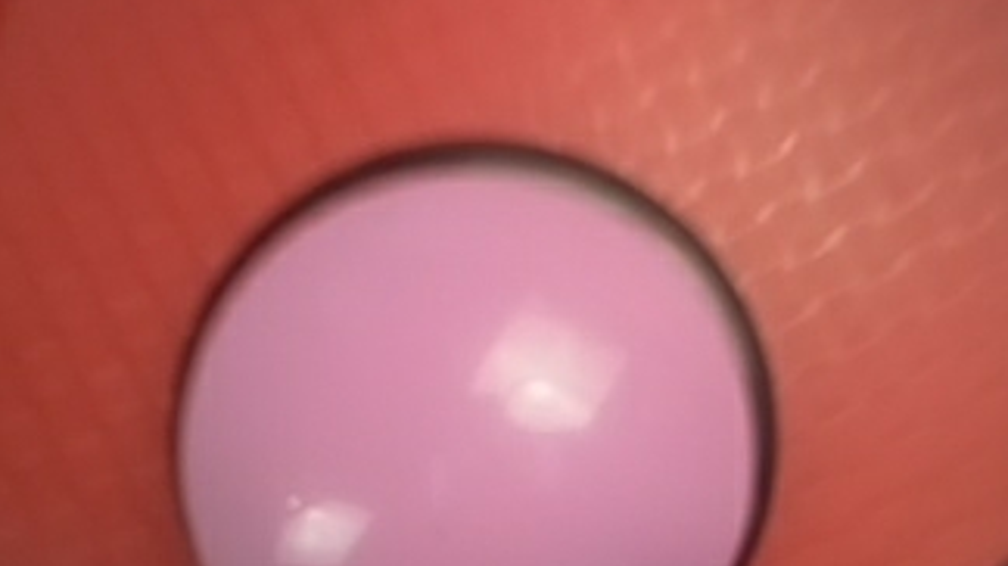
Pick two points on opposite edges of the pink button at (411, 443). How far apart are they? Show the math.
Physical size ≈ 7.3 cm
Endpoints: (175, 443), (770, 443)
Size in the image = 770 − 175 = 595 px
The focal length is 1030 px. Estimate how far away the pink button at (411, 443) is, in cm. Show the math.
Distance from the camera = focal length × physical size / size in the image = 1030 × 7.3 / 595 = 12.6 cm
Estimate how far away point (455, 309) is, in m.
0.125
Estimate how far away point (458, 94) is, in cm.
15.8
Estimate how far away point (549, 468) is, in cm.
12.5
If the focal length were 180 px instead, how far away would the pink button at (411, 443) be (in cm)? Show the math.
Distance from the camera = focal length × physical size / size in the image = 180 × 7.3 / 595 = 2.2 cm
